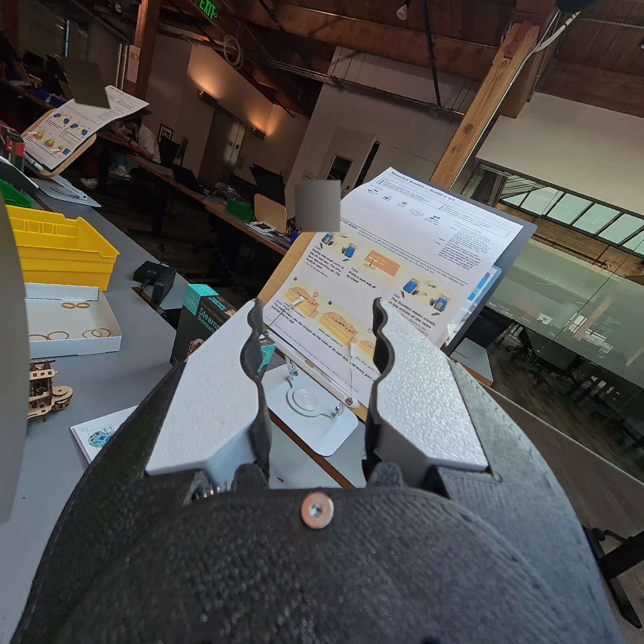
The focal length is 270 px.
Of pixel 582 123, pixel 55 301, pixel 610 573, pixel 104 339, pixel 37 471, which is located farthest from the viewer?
pixel 582 123

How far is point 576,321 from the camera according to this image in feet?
11.577

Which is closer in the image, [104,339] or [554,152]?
[104,339]

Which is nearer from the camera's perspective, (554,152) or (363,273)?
(363,273)

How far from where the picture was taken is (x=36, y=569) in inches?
9.53

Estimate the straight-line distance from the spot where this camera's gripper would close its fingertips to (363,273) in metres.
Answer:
0.327

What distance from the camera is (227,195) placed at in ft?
8.870

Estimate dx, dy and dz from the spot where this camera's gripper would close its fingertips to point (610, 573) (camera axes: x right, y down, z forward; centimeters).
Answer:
(167.4, 147.0, 141.1)

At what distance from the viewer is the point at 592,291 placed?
3.395 metres

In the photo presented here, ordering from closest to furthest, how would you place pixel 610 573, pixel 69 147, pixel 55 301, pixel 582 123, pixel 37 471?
pixel 37 471 → pixel 55 301 → pixel 69 147 → pixel 610 573 → pixel 582 123

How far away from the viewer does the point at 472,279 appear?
1.336ft

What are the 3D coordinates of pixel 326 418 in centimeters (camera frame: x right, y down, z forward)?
(0.9, 20.4, 57.2)

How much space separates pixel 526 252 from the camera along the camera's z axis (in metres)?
3.639

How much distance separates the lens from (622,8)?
2.162 metres

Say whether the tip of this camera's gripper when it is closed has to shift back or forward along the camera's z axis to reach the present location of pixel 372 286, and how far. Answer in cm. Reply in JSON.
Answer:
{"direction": "forward", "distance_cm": 30.2}

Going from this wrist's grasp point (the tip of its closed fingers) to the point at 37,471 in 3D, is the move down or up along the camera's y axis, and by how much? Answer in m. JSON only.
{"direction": "down", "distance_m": 0.180}

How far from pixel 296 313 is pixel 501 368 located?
17.629 feet

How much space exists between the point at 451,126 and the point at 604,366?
3822mm

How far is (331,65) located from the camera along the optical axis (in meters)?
4.425

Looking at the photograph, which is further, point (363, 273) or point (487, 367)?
point (487, 367)

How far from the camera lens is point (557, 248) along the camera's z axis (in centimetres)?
349.4

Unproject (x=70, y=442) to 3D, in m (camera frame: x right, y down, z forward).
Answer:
(-0.316, 0.151, 0.339)

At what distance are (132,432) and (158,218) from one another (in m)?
3.781

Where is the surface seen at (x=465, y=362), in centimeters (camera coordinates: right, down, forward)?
(82.5, 23.2, 155.1)

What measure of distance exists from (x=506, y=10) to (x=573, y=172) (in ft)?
5.610

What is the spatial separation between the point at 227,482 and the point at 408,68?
551.8cm

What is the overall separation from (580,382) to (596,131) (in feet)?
11.826
